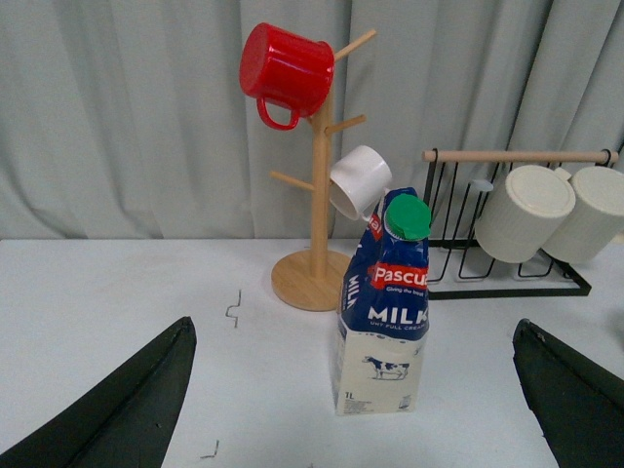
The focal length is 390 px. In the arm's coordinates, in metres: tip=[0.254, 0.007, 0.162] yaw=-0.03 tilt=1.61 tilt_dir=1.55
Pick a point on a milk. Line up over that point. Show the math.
Milk: pixel (382, 312)
Going straight down, the gripper lands: below the image
Offset right in the image ≈ 0.046 m
Offset up in the image ≈ 0.144 m
Image right, in the arm's axes = (cos(yaw), sin(yaw)) = (cos(-0.03), sin(-0.03)) = (1.000, -0.030)
Image up, in the arm's axes = (-sin(yaw), cos(yaw)) = (0.030, 1.000)
Move = offset right × image right + offset up × image up = 0.046 × (1.000, -0.030) + 0.144 × (0.030, 1.000) = (0.050, 0.143) m
New position = tip + move = (0.254, 0.007) + (0.050, 0.143) = (0.304, 0.150) m
Distance to move = √(0.050² + 0.143²) = 0.151 m
Lined up before the move (within 0.02 m)? 0.151 ≥ 0.02, so no
